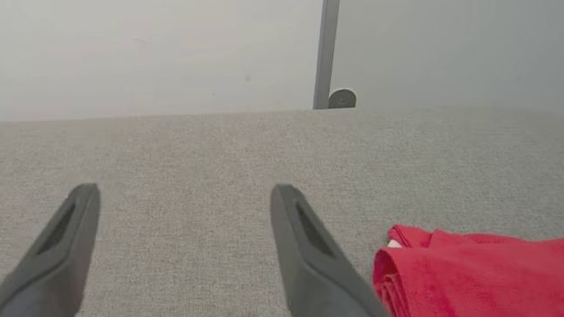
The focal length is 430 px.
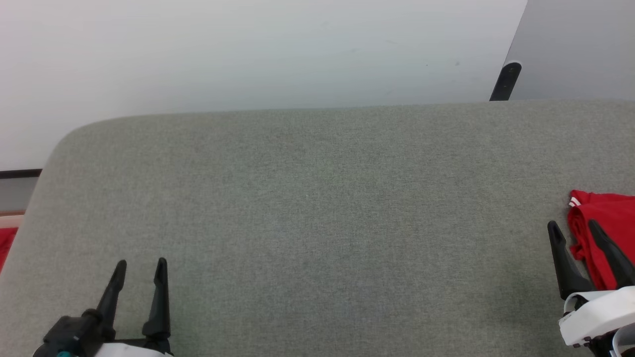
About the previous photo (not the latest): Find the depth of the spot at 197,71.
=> about 63.9 cm
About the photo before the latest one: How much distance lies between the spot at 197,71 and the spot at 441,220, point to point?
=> about 41.0 cm
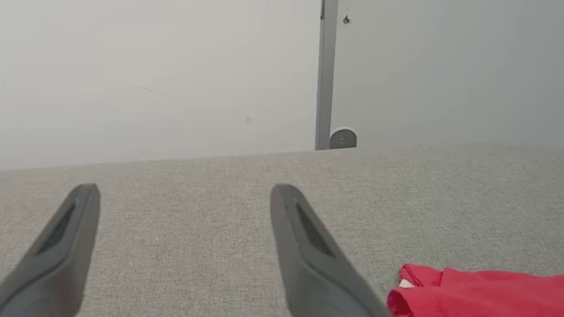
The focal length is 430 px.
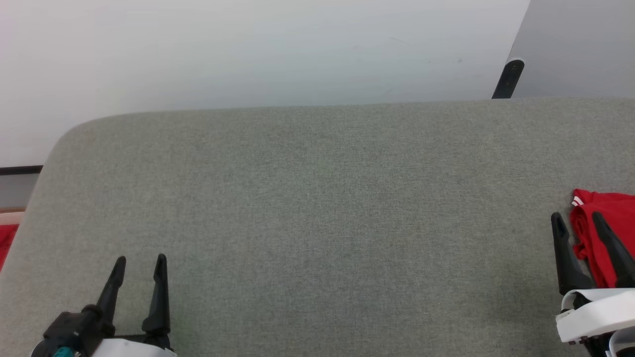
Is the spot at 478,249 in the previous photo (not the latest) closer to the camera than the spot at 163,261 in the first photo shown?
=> nope
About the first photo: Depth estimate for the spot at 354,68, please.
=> about 70.3 cm
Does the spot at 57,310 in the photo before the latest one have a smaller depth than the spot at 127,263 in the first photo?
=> yep
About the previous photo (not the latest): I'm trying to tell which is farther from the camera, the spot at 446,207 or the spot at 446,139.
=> the spot at 446,139
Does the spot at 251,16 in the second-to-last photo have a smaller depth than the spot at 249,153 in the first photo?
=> nope
